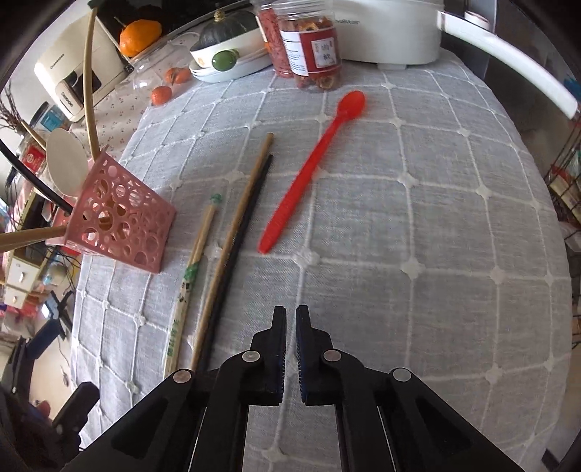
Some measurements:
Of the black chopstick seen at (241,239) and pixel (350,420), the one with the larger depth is the black chopstick seen at (241,239).
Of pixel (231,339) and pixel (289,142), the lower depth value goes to pixel (231,339).
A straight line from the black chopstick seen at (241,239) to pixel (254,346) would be 0.092m long.
